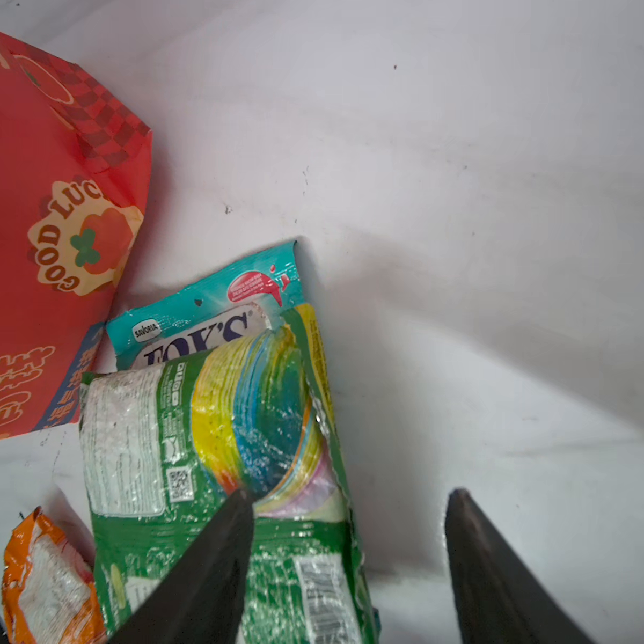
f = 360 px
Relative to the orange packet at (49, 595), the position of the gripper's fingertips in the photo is higher.
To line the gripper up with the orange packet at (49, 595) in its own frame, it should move 21.1 cm to the left and 19.5 cm down.
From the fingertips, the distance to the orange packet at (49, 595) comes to 29.8 cm.
